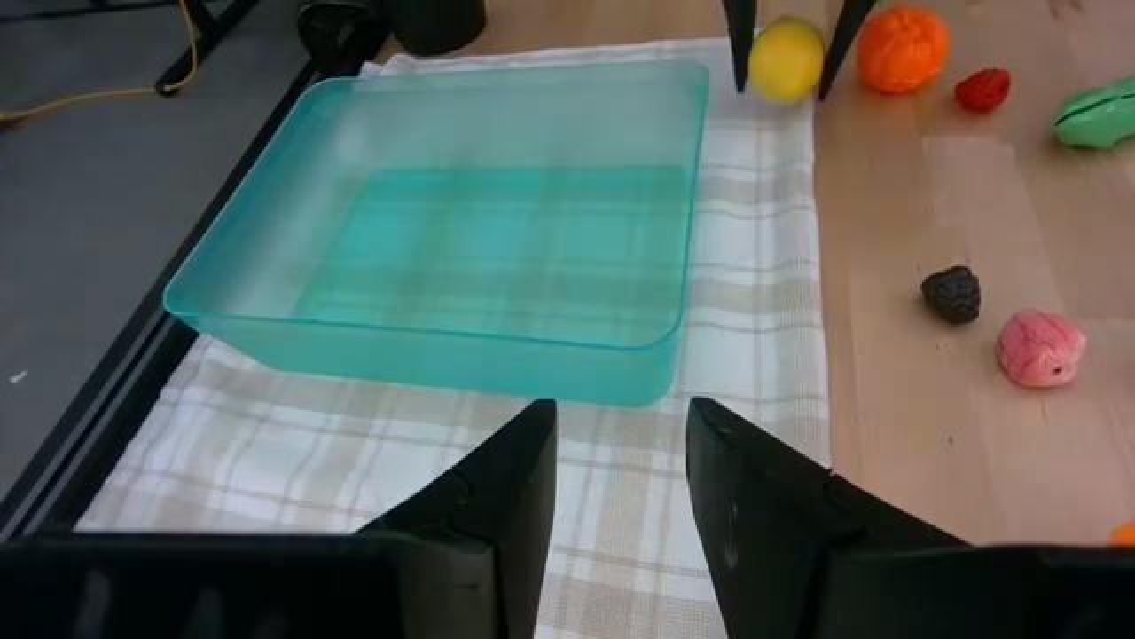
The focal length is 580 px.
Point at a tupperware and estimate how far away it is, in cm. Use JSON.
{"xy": [472, 231], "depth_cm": 36.0}
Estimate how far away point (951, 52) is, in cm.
38.2
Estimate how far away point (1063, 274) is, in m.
0.28
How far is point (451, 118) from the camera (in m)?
0.37
